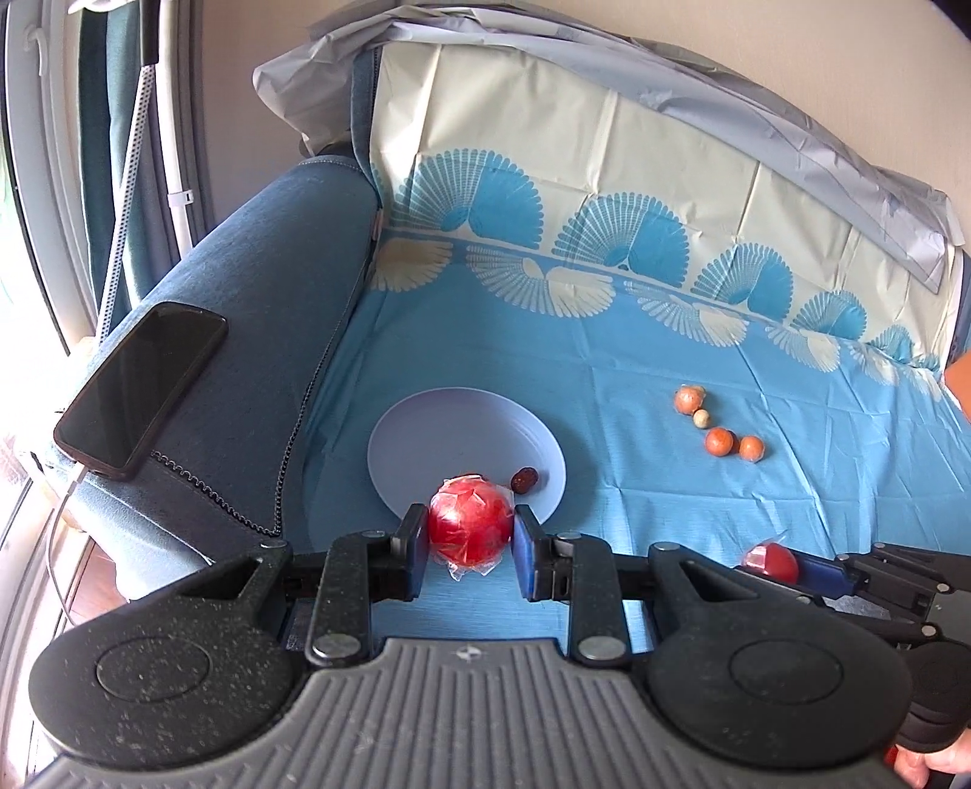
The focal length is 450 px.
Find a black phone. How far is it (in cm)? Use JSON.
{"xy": [109, 425], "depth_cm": 22.4}
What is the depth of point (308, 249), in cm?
48.1
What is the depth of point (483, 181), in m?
0.691
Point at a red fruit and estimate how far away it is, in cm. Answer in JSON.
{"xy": [470, 513], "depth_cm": 13.6}
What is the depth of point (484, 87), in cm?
60.4
